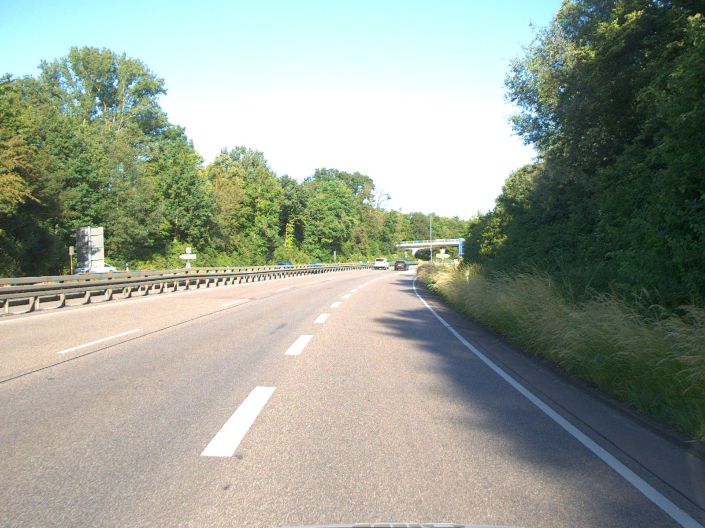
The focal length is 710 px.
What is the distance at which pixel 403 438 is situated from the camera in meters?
6.35

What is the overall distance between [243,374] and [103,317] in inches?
397

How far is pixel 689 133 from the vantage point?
47.0 ft

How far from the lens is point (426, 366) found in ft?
35.2

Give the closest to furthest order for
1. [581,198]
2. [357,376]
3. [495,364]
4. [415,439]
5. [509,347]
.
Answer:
[415,439]
[357,376]
[495,364]
[509,347]
[581,198]

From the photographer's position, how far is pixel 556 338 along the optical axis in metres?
9.44

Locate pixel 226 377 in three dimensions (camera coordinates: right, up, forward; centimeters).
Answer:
(-169, -146, 961)

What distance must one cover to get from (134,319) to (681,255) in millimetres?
12684

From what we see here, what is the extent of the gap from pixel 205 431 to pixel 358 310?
52.7ft

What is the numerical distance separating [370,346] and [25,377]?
590 cm

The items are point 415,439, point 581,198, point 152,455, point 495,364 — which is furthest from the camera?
point 581,198

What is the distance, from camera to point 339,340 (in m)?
13.9

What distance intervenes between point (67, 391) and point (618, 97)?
22729 mm

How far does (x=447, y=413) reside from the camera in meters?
7.41

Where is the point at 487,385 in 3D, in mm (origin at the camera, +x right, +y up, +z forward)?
(1729, -1487, 9089)

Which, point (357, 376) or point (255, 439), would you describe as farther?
point (357, 376)

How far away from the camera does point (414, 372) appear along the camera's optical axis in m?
9.96

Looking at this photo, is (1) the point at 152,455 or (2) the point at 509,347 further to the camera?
(2) the point at 509,347

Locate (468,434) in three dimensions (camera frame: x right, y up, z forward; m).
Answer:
(1.06, -1.49, 6.52)

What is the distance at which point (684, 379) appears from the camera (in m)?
6.19

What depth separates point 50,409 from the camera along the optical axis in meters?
7.44

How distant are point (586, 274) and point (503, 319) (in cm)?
765
